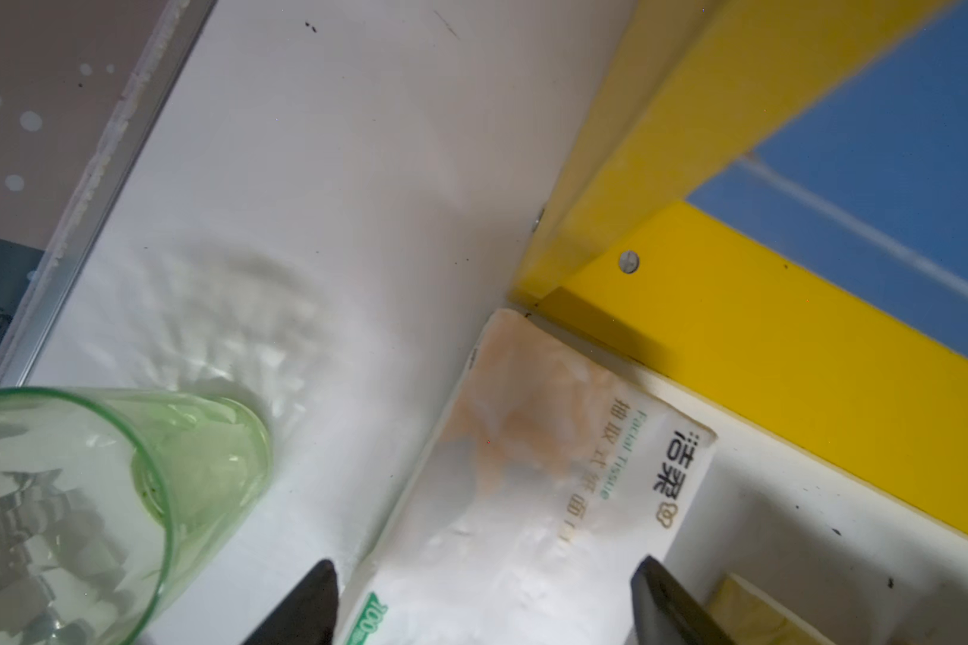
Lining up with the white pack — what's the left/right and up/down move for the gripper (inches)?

Right 0.0 in and down 1.7 in

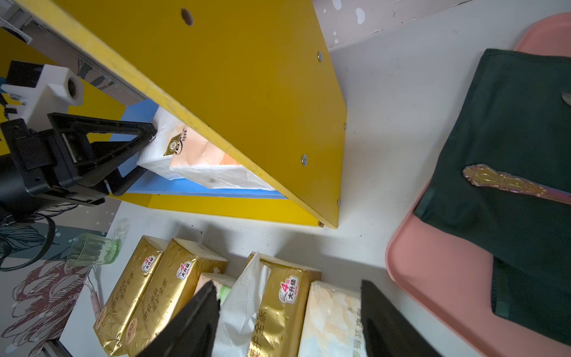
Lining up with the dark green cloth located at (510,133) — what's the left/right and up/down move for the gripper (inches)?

Right 10.1 in and up 1.1 in

